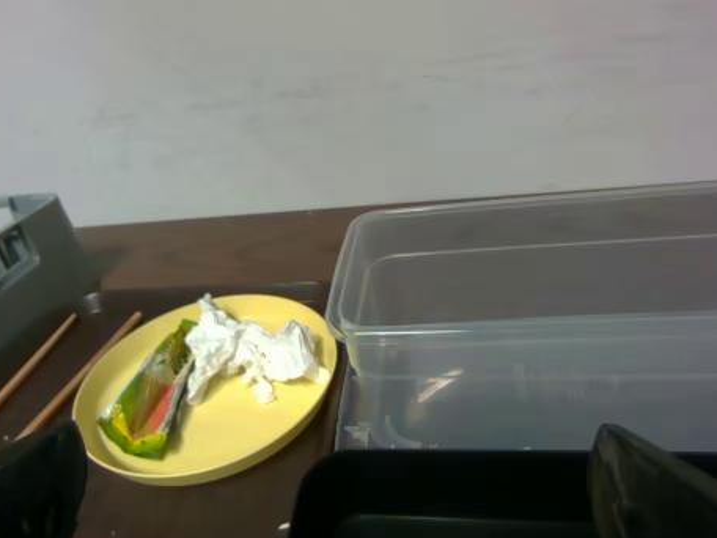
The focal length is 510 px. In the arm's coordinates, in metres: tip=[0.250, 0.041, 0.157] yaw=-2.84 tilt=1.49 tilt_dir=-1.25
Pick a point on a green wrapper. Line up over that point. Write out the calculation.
Green wrapper: pixel (151, 400)
Where the gripper would land: below the image
Gap right in the image ≈ -0.152 m
Gap up in the image ≈ 0.195 m
Image right, in the arm's axes = (cos(yaw), sin(yaw)) = (cos(-2.84), sin(-2.84)) = (-0.955, -0.297)
Image up, in the arm's axes = (-sin(yaw), cos(yaw)) = (0.297, -0.955)
Move = gap right × image right + gap up × image up = -0.152 × (-0.955, -0.297) + 0.195 × (0.297, -0.955) = (0.203, -0.141) m
Target = tip + move = (0.250, 0.041) + (0.203, -0.141) = (0.453, -0.100) m
Length of the move = √(0.203² + (-0.141)²) = 0.247 m
Lined up to begin with (within 0.02 m)? 0.247 ≥ 0.02, so no
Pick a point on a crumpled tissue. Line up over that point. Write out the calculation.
Crumpled tissue: pixel (250, 350)
Where the gripper would land: below the image
Gap right in the image ≈ -0.083 m
Gap up in the image ≈ 0.224 m
Image right, in the arm's axes = (cos(yaw), sin(yaw)) = (cos(-2.84), sin(-2.84)) = (-0.955, -0.297)
Image up, in the arm's axes = (-sin(yaw), cos(yaw)) = (0.297, -0.955)
Move = gap right × image right + gap up × image up = -0.083 × (-0.955, -0.297) + 0.224 × (0.297, -0.955) = (0.146, -0.189) m
Target = tip + move = (0.250, 0.041) + (0.146, -0.189) = (0.396, -0.148) m
Length of the move = √(0.146² + (-0.189)²) = 0.239 m
Lined up to begin with (within 0.02 m)? 0.239 ≥ 0.02, so no
